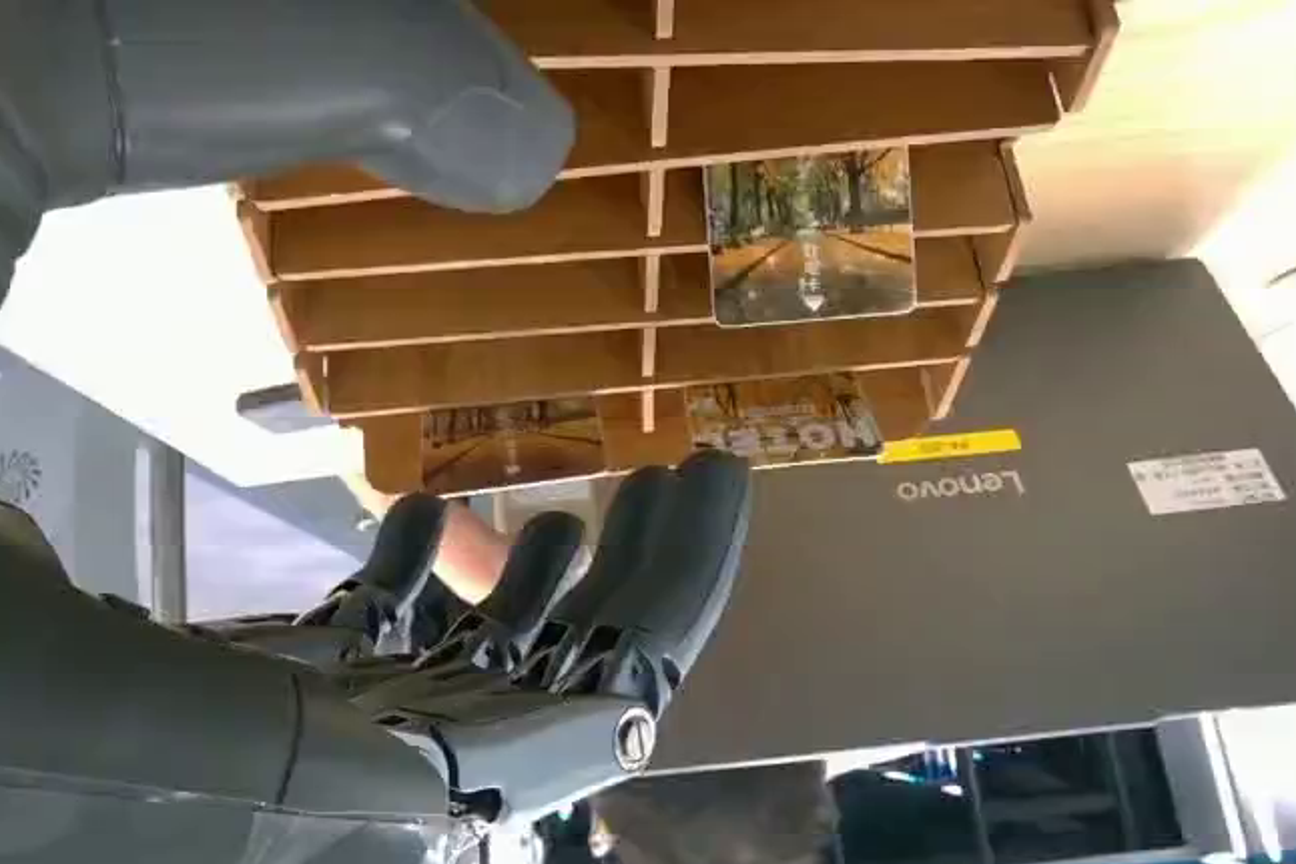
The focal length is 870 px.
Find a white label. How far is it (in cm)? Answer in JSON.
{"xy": [1208, 478], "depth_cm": 40.9}
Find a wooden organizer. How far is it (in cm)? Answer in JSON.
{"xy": [524, 301], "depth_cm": 24.3}
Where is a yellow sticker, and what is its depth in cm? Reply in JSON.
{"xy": [947, 446], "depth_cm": 42.6}
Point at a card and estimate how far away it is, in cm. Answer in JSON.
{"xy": [783, 421], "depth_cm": 25.7}
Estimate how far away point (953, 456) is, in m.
0.424
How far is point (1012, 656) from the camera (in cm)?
37.4
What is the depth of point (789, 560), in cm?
40.2
